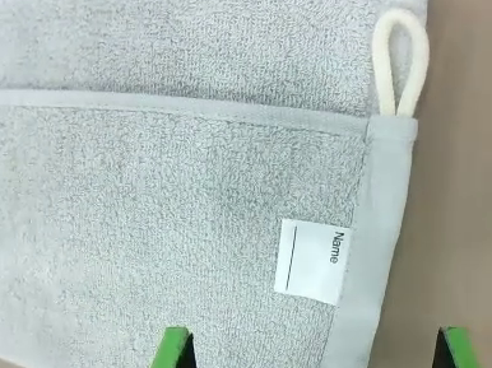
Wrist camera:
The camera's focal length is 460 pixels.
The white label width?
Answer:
27 millimeters
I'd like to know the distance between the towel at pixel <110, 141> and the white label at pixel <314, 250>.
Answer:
94 millimeters
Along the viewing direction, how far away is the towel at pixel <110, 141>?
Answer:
177 millimeters
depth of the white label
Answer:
181 millimeters
